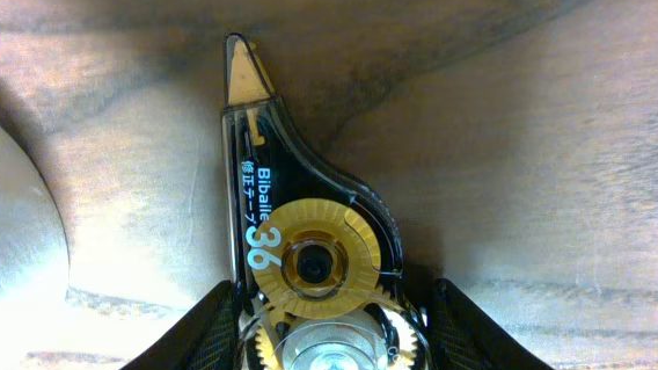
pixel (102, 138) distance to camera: 9.0 cm
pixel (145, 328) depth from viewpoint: 10.7 cm
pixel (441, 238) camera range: 9.3 cm
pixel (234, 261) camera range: 8.3 cm
